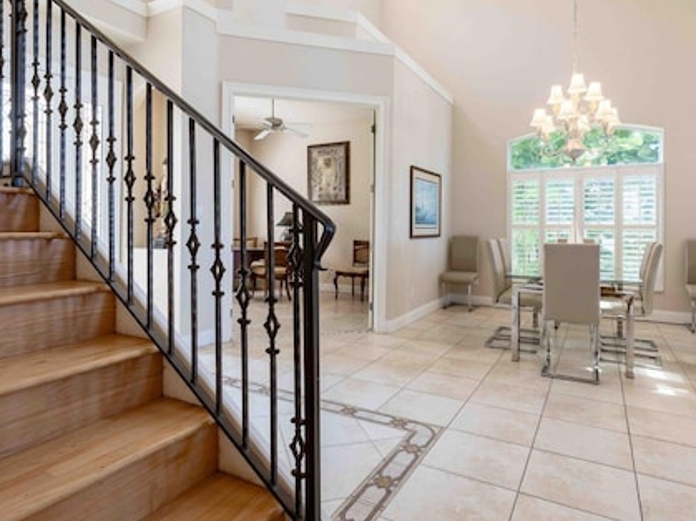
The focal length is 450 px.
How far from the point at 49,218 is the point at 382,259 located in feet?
10.9

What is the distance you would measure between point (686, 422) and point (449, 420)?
56.6 inches

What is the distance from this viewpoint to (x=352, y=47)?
4.51m

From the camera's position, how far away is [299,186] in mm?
7856

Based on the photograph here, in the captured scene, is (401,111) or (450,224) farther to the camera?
(450,224)

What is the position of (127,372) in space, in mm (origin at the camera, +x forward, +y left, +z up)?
(1589, 762, -379)

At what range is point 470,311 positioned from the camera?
6133mm

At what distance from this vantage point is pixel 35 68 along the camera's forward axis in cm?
208

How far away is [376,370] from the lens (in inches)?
147

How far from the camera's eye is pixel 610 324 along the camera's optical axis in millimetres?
5394

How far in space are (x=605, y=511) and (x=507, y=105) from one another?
18.1 ft

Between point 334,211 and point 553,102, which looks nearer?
point 553,102

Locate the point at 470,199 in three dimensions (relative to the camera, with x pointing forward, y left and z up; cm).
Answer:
(659, -182, 92)

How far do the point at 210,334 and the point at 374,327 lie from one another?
68.8 inches

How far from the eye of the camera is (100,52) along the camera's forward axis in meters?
3.95

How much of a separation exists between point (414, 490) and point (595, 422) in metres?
1.38

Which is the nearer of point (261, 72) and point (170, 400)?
point (170, 400)

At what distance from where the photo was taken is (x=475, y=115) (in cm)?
646

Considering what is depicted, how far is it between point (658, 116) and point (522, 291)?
328 cm

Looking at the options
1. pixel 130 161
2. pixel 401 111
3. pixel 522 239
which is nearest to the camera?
pixel 130 161

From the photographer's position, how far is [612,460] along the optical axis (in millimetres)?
2367

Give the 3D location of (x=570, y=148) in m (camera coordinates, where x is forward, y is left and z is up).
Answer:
(3.98, -2.00, 1.02)

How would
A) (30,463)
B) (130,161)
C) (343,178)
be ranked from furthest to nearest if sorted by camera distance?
(343,178), (130,161), (30,463)
